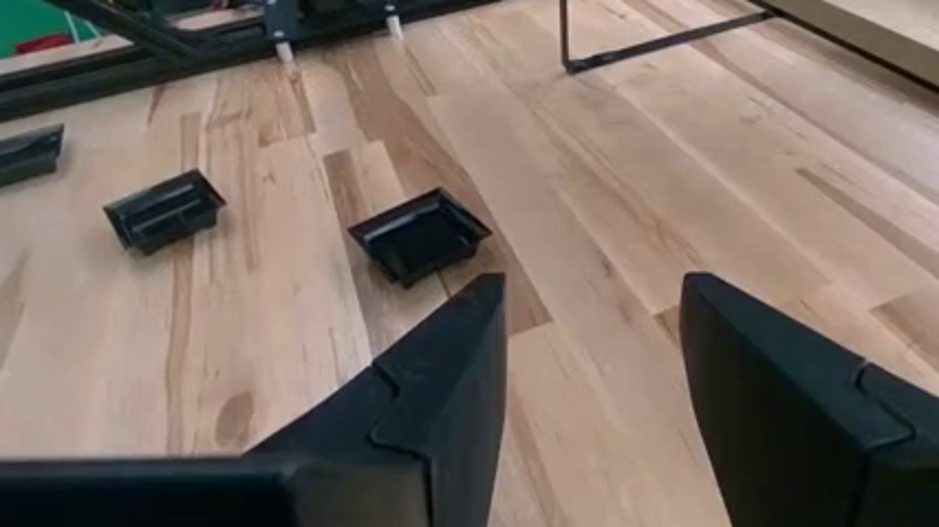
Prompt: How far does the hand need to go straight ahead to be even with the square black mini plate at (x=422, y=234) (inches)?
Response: 10.7 in.

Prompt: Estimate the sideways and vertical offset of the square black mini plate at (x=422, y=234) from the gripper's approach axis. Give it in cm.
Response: Left by 7.6 cm, down by 11.8 cm.

